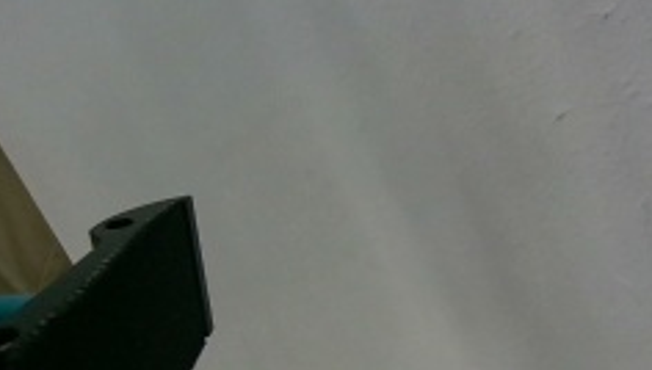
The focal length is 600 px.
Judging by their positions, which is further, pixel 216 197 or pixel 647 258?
pixel 216 197

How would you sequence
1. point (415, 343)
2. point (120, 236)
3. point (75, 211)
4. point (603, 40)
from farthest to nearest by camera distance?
point (75, 211) > point (415, 343) > point (603, 40) > point (120, 236)

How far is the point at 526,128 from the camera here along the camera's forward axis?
0.181 meters

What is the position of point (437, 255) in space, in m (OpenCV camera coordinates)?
(0.037, 0.023, 0.192)

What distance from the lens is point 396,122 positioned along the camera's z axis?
190 mm

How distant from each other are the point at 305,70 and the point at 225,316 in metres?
0.087

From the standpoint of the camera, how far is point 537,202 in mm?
183

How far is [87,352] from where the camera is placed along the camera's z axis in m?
0.074

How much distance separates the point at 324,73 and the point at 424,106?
1.30 inches

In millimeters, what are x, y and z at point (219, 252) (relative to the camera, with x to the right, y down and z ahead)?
(-34, 23, 208)

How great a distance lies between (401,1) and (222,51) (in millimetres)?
59

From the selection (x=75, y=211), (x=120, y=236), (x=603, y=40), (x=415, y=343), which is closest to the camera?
(x=120, y=236)

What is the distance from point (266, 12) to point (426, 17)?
0.164ft

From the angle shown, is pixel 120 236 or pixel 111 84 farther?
pixel 111 84

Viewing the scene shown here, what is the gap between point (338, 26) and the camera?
19.1 cm

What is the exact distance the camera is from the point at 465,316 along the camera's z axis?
19.2 centimetres

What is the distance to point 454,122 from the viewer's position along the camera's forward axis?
18.6 centimetres

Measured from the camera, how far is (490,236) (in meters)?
0.187

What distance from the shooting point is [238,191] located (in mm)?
204

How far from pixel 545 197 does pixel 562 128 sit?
2.2 cm

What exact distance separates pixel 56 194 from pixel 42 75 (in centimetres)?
3.9

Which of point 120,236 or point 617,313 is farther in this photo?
point 617,313

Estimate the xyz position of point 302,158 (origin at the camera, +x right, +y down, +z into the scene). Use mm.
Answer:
(-7, -8, 198)
